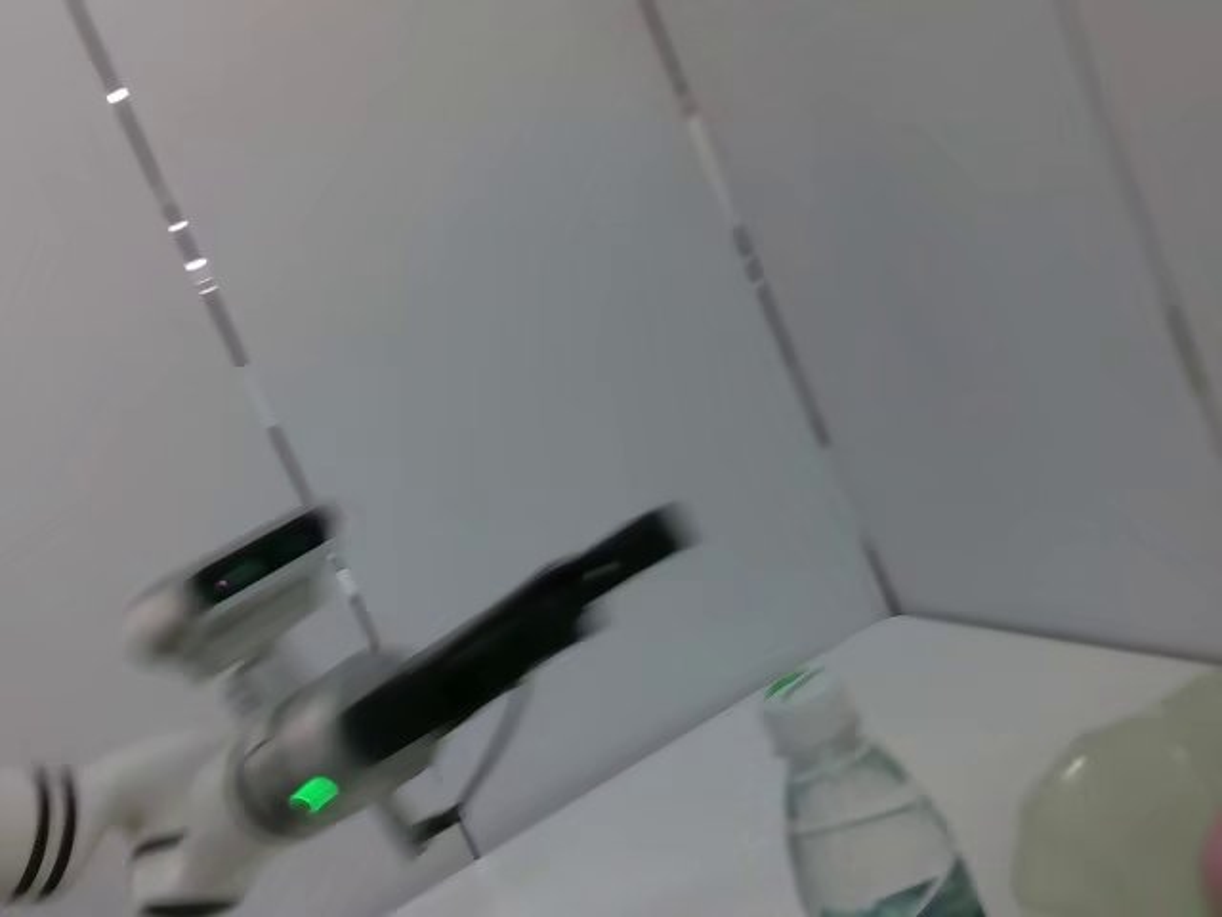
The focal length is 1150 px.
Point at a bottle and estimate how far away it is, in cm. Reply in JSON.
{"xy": [860, 824], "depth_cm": 40.0}
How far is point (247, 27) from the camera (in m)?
0.838
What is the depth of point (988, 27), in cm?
62.8
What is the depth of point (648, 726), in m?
0.945
